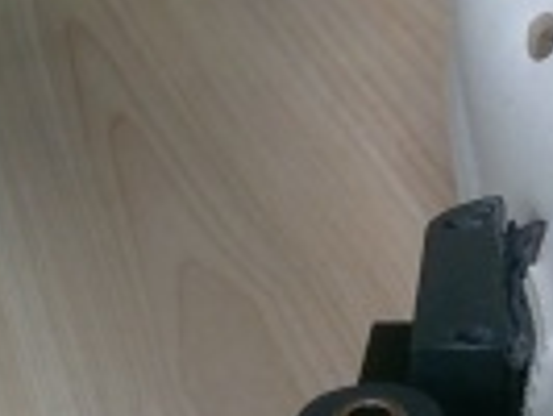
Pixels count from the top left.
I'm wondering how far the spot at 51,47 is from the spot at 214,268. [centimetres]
~11.1 cm
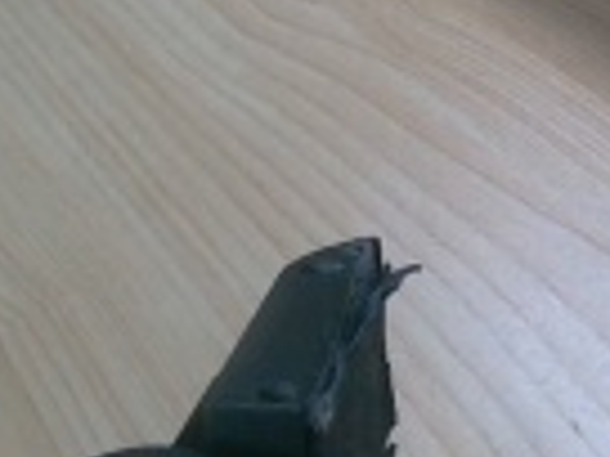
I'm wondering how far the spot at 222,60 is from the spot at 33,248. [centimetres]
~7.2 cm
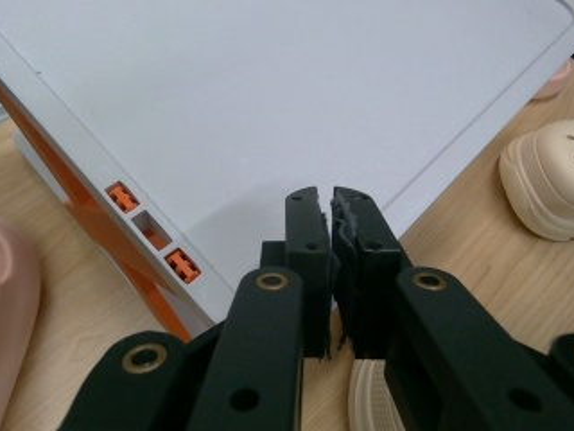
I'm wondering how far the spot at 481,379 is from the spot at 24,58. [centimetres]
~15.1 cm
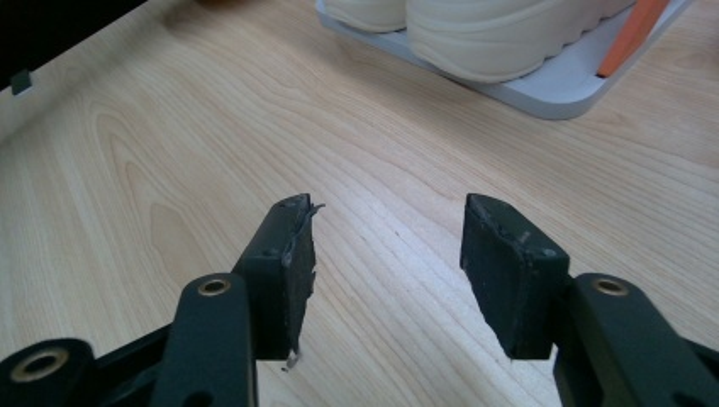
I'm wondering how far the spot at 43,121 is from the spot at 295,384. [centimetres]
~36.5 cm
